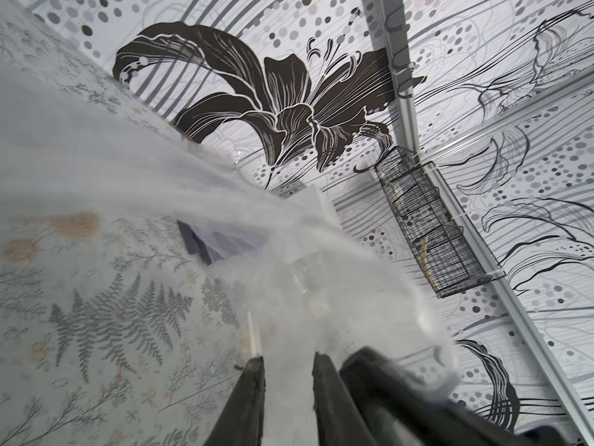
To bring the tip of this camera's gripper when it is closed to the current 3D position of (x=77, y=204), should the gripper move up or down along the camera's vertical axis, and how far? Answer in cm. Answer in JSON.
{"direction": "up", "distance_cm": 6.9}

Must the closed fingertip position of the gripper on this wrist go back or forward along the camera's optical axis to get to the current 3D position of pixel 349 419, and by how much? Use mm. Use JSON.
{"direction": "back", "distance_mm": 30}

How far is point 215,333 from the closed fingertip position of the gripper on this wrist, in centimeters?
31.1

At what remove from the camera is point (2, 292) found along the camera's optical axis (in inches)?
7.30

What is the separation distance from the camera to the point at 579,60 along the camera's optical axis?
714 mm

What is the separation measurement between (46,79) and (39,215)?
0.170 m

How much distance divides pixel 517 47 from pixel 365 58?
1.336 ft

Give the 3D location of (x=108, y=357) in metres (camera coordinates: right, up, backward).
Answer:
(-0.184, -0.122, -0.233)

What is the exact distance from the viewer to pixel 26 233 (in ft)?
0.696

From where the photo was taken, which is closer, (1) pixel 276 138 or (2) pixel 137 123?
(2) pixel 137 123

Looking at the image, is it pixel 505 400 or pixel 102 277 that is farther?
pixel 505 400

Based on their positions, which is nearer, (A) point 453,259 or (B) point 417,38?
(B) point 417,38

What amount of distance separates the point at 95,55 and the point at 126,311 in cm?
34.9

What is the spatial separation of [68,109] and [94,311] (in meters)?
0.232

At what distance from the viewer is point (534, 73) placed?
27.47 inches

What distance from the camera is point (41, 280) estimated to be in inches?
8.22

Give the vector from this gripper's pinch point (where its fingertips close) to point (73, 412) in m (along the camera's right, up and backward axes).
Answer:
(-0.180, -0.096, -0.102)

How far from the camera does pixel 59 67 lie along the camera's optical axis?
0.304 metres

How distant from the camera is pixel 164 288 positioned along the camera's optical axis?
1.041 feet

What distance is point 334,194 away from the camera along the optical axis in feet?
2.741

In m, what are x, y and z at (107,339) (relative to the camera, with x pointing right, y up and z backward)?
(-0.188, -0.108, -0.238)

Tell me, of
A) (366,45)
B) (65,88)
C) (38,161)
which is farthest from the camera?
(366,45)

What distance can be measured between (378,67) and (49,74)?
524 mm

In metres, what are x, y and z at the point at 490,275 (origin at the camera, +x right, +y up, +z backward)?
(0.481, -0.122, -0.651)

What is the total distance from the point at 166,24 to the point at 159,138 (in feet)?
0.504

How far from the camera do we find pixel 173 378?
28.3 centimetres

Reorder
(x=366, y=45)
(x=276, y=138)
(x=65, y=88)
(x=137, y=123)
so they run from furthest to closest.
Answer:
(x=276, y=138) > (x=366, y=45) > (x=137, y=123) > (x=65, y=88)
